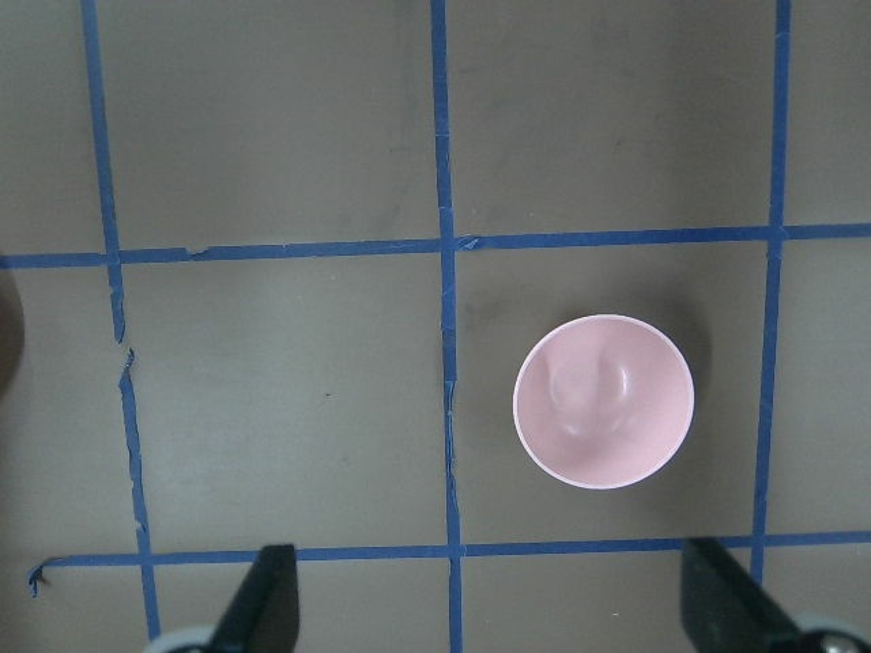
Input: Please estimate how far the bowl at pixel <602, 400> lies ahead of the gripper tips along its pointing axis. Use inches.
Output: 12.2
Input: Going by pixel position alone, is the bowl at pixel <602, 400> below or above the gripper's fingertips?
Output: above
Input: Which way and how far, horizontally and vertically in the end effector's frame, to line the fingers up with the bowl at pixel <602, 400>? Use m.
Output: 0.107 to the right / 0.028 down
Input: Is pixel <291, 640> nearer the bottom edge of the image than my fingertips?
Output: yes
